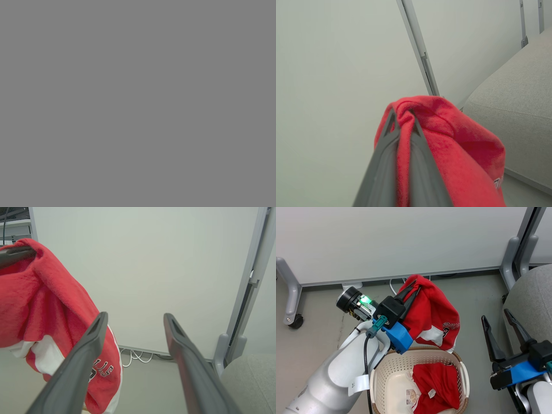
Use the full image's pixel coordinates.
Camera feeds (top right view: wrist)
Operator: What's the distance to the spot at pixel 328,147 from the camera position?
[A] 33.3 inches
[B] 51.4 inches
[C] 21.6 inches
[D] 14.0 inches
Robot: [C] 21.6 inches
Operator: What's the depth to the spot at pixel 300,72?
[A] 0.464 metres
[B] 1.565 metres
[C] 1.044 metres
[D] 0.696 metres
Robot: [A] 0.464 metres
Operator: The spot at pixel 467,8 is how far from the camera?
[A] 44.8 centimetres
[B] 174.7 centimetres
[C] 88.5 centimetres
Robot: [C] 88.5 centimetres
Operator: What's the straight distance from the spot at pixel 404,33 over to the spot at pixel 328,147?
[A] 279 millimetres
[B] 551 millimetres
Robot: [B] 551 millimetres
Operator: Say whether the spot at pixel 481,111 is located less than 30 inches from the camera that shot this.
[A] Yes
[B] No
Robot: [A] Yes
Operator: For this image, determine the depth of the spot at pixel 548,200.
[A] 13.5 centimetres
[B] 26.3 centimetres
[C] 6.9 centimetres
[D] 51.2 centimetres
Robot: [D] 51.2 centimetres
